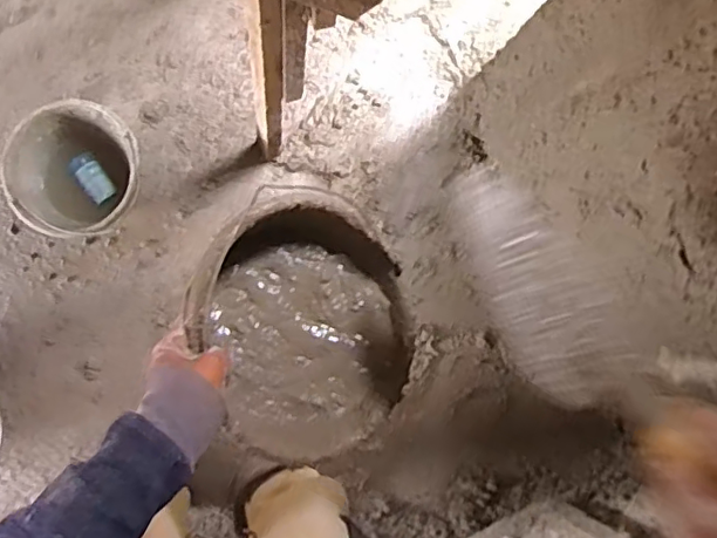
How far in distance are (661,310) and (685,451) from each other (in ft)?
2.490

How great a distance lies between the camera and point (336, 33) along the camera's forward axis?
1430 mm

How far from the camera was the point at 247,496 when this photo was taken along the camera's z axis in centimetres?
110.6

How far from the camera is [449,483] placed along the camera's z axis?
4.495 ft

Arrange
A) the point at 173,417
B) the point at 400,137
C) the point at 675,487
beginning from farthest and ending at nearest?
1. the point at 400,137
2. the point at 173,417
3. the point at 675,487

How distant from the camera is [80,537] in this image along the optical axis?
1.443 feet

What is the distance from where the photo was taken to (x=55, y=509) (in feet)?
1.443

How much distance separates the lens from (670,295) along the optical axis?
3.642ft

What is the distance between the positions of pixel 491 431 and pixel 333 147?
25.49 inches

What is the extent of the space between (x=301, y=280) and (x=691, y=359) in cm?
72.6

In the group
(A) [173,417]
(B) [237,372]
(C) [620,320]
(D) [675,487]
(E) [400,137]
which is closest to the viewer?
(D) [675,487]

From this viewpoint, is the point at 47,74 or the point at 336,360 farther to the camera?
the point at 47,74

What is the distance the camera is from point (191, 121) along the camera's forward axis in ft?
4.445

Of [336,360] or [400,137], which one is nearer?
[336,360]

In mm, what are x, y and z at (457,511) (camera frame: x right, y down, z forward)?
(176, 449, 1366)

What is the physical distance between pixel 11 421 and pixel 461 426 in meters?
0.871

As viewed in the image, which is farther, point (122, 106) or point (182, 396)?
point (122, 106)

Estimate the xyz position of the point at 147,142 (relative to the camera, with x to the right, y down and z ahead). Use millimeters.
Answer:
(-455, -271, 1341)

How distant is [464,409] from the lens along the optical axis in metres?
1.379

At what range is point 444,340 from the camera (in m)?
1.389

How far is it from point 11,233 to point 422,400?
0.889 meters

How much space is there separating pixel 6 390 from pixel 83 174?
44.0cm

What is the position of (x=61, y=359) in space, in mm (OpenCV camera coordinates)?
(-580, 173, 1251)
